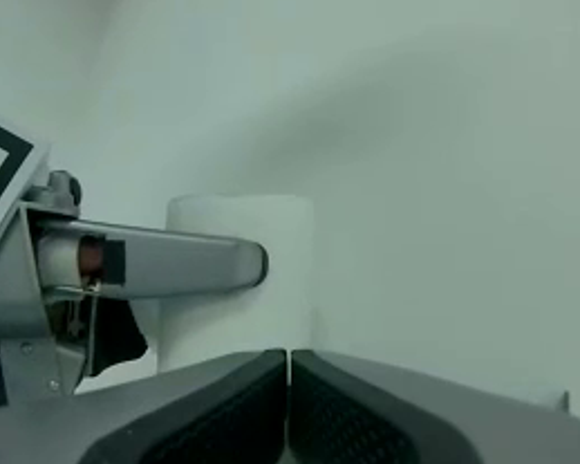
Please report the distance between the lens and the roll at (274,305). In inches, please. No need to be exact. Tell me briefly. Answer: In this image, the depth of the roll at (274,305) is roughly 7 in.
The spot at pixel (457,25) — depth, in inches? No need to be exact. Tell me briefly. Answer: From the viewpoint of this photo, the spot at pixel (457,25) is 9 in away.
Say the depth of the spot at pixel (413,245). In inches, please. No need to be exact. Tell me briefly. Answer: The camera is separated from the spot at pixel (413,245) by 10 in.
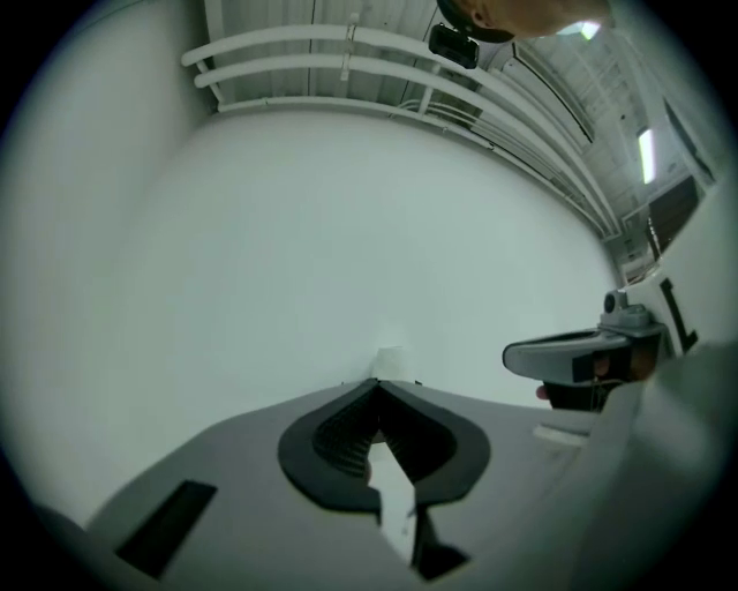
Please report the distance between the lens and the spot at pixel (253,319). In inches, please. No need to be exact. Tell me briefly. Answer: In this image, the depth of the spot at pixel (253,319) is roughly 16 in.
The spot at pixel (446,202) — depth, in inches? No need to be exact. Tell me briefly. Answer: From the viewpoint of this photo, the spot at pixel (446,202) is 27 in away.
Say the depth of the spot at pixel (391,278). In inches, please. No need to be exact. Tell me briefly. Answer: The camera is separated from the spot at pixel (391,278) by 21 in.
